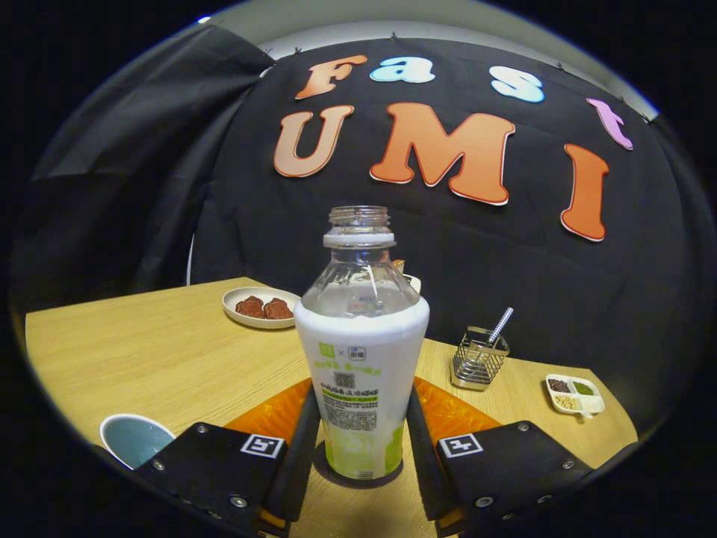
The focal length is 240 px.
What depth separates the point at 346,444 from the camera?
102 millimetres

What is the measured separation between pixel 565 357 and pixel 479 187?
1.722 ft

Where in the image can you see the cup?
(131,439)

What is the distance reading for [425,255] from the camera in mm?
541

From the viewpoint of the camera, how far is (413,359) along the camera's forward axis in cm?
9.2

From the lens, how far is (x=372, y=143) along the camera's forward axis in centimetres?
57.4

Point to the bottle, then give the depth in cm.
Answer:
[360,358], 8.2 cm

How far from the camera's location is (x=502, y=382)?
0.320 metres

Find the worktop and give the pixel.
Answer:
[178,358]

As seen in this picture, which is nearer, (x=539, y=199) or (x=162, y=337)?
(x=162, y=337)

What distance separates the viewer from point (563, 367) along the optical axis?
37.1 centimetres

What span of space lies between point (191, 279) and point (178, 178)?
50.8 centimetres

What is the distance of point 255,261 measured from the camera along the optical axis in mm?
763

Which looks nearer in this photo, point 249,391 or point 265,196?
point 249,391

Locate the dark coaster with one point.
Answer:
[358, 479]

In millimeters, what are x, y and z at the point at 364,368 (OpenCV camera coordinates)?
(2, 42, 84)

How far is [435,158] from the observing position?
510mm

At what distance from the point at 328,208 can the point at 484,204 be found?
392mm

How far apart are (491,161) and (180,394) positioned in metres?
0.736

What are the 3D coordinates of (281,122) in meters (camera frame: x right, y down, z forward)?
(-0.280, -0.609, 0.698)

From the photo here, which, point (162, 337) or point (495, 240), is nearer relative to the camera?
point (162, 337)
